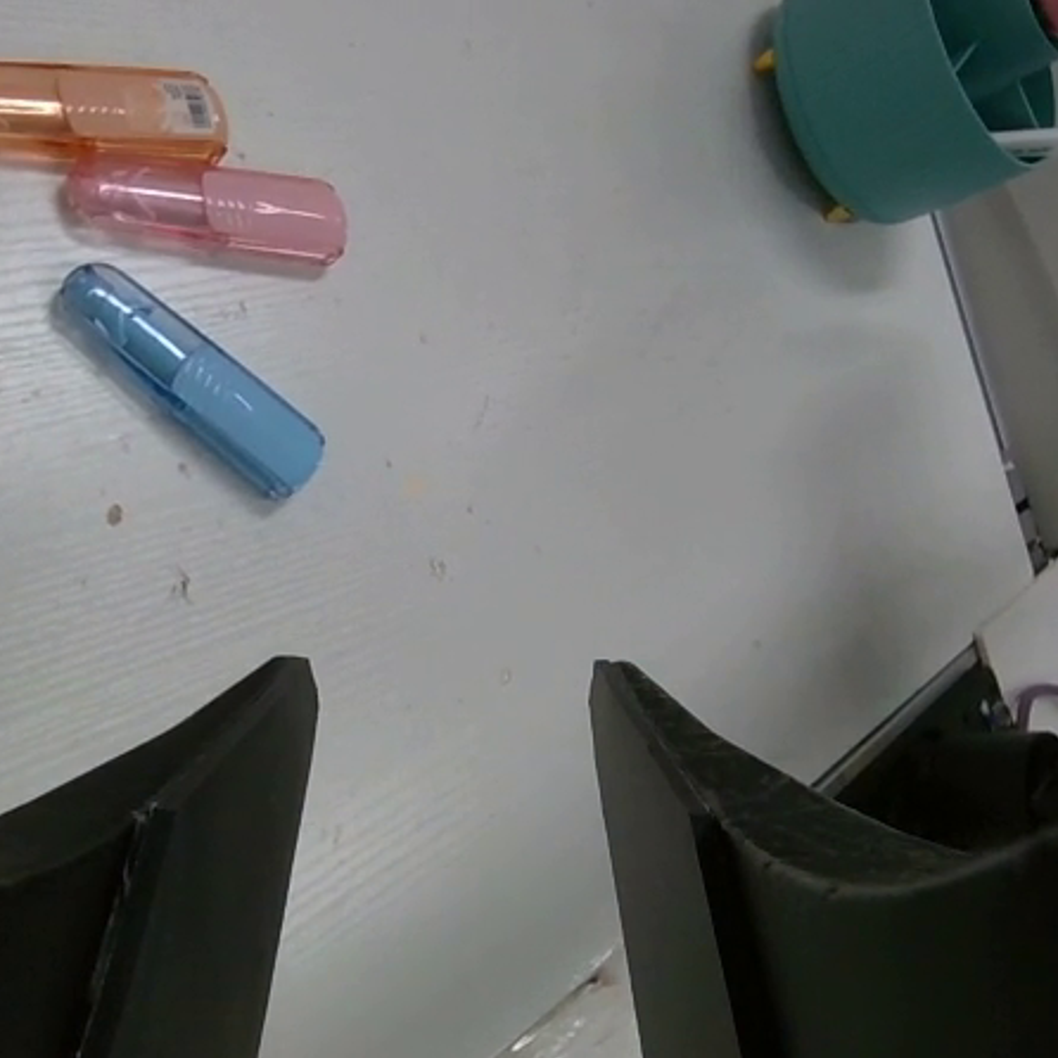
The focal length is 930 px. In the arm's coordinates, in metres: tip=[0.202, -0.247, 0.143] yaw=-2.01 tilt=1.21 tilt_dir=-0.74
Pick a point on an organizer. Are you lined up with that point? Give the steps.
Organizer: at (895, 103)
Where the gripper would land if lowered vertically: (167, 723)
Error right in the picture: about 0.301 m
Error up in the picture: about 0.296 m
Picture right, in the arm's axes = (cos(yaw), sin(yaw)) = (cos(-2.01), sin(-2.01)) = (-0.425, -0.905)
Picture up, in the arm's axes = (-sin(yaw), cos(yaw)) = (0.905, -0.425)
Move = error right * picture right + error up * picture up = 0.301 * (-0.425, -0.905) + 0.296 * (0.905, -0.425) = (0.140, -0.398) m
Goal = tip + move = (0.202, -0.247) + (0.140, -0.398) = (0.342, -0.645) m
Length of the move = sqrt(0.140^2 + (-0.398)^2) = 0.422 m
Lined up (within 0.02 m)? 0.422 >= 0.02, so no
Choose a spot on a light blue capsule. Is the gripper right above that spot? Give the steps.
Light blue capsule: at (186, 411)
Where the gripper would land if lowered vertically: (167, 723)
Error right in the picture: about -0.005 m (as if seen from straight overhead; perspective puts the point's pixel right of the landing spot)
Error up in the picture: about 0.087 m
Picture right, in the arm's axes = (cos(yaw), sin(yaw)) = (cos(-2.01), sin(-2.01)) = (-0.425, -0.905)
Picture up, in the arm's axes = (-sin(yaw), cos(yaw)) = (0.905, -0.425)
Move = error right * picture right + error up * picture up = -0.005 * (-0.425, -0.905) + 0.087 * (0.905, -0.425) = (0.081, -0.032) m
Goal = tip + move = (0.202, -0.247) + (0.081, -0.032) = (0.283, -0.279) m
Length of the move = sqrt(0.081^2 + (-0.032)^2) = 0.087 m
Lined up (within 0.02 m)? 0.087 >= 0.02, so no
